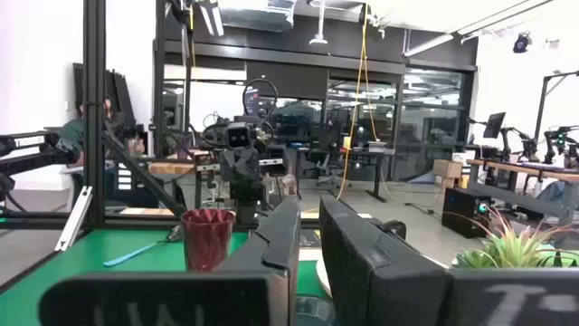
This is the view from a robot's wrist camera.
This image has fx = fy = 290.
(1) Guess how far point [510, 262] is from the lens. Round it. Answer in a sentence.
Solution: It's roughly 1ft from the lens.
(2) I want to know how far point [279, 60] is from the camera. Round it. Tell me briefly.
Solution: 16ft.
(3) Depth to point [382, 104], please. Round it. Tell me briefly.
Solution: Approximately 17ft.
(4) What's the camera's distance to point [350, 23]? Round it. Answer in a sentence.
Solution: I'd estimate 16ft.
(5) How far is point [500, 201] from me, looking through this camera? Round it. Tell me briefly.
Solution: Depth: 11ft.
